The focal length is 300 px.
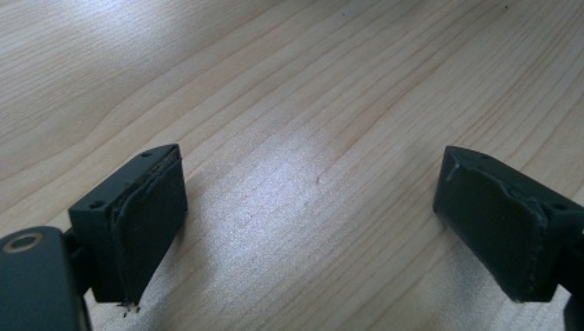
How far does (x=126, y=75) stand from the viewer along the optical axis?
0.403 feet

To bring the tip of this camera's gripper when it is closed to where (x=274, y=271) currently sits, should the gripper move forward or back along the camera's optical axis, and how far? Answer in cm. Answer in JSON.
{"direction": "back", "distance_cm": 1.9}

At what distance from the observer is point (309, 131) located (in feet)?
0.372

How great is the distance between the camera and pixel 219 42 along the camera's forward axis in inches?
5.16

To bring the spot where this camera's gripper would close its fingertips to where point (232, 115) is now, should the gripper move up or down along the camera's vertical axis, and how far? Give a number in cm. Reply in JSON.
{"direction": "up", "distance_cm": 2.1}

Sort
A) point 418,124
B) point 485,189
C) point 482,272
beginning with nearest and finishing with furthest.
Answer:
point 485,189
point 482,272
point 418,124

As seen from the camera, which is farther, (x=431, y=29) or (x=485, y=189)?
(x=431, y=29)

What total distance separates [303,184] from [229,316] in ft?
0.155

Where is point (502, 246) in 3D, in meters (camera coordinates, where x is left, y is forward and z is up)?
(-0.045, 0.064, -0.017)

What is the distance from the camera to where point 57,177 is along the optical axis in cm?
10.4

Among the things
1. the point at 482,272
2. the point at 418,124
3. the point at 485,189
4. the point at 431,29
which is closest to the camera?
the point at 485,189

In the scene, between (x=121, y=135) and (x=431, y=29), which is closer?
(x=121, y=135)

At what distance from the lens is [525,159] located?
110 mm

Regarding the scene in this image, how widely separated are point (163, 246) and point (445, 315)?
84mm

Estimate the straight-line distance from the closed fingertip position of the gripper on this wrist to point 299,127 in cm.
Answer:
1.8

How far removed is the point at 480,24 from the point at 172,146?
0.146 metres

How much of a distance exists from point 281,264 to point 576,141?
0.121 m

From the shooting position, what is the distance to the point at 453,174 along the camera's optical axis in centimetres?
7.7

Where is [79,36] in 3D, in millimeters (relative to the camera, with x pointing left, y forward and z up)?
(94, 131, 57)

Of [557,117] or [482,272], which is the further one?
[557,117]

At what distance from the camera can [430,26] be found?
0.451 ft

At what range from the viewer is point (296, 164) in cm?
10.7

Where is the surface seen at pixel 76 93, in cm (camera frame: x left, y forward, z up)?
(8.6, 11.8, 2.9)

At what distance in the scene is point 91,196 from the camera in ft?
0.203

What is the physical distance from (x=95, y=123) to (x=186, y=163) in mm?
40

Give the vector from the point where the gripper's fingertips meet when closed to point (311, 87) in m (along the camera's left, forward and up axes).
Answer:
(0.002, 0.010, 0.034)

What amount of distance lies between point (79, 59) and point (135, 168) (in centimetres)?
8.6
